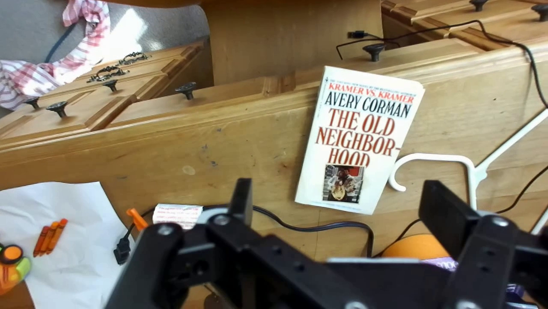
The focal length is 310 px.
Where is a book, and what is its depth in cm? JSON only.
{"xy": [357, 137], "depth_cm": 36.0}
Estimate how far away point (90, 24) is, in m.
1.02
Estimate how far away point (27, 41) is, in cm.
107.7
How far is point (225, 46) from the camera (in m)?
0.67
